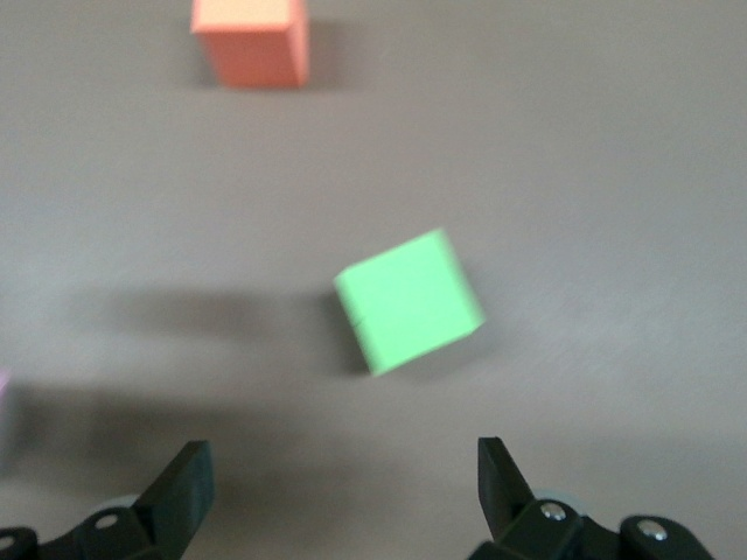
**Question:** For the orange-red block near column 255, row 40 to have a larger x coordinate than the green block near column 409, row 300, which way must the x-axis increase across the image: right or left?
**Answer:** left

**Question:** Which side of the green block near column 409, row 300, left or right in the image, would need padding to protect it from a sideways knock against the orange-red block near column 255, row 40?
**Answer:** left

